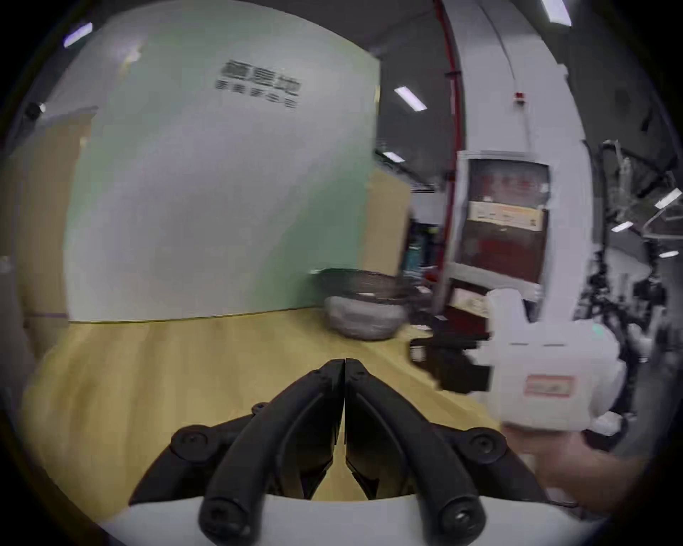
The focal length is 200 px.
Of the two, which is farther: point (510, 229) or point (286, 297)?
point (510, 229)

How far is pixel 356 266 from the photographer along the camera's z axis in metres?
0.927

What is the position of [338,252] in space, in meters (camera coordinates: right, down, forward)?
(-0.015, -0.089, 0.839)

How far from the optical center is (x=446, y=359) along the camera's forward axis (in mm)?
157

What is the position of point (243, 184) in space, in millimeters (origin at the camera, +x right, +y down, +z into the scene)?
(-300, -274, 535)

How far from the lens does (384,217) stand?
1.068 meters

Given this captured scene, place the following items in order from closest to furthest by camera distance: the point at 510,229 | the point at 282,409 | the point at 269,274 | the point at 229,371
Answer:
the point at 282,409 → the point at 229,371 → the point at 269,274 → the point at 510,229

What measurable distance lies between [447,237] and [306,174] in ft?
3.144

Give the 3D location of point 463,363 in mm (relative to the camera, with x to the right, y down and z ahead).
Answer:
(105, 77, 143)

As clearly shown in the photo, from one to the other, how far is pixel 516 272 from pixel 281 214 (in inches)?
47.77

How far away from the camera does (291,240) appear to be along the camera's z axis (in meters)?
0.686

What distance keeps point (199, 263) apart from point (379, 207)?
86.5cm

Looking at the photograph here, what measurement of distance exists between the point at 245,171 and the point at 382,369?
2.227 ft

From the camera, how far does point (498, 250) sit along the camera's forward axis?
0.933m

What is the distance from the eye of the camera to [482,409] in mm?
292

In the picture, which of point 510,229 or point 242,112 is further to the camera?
point 510,229

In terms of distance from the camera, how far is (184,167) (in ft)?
1.313

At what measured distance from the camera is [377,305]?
1.731ft

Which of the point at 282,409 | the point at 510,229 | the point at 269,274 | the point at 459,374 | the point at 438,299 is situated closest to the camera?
the point at 282,409

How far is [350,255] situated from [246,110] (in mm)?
712

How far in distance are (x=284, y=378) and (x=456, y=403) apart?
36.4 cm

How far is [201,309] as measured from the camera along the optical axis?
0.513 metres
